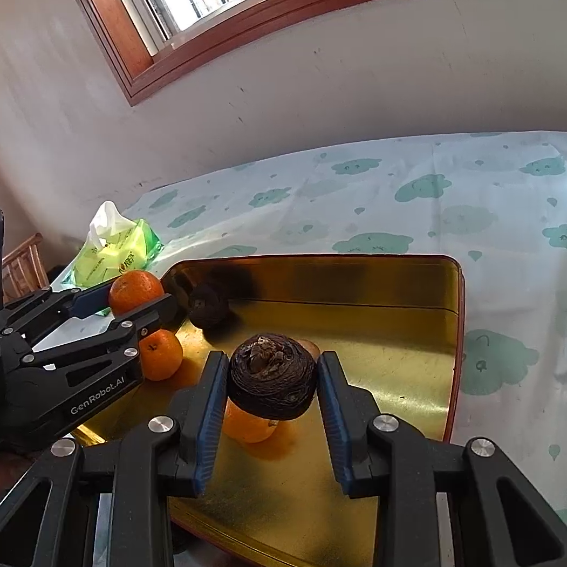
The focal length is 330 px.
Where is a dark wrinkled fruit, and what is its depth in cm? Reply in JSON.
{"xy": [272, 373], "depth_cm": 10.9}
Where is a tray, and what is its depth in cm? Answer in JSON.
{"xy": [275, 507], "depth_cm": 14.8}
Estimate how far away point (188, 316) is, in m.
0.305
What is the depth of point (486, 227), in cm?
24.1
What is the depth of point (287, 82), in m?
0.567
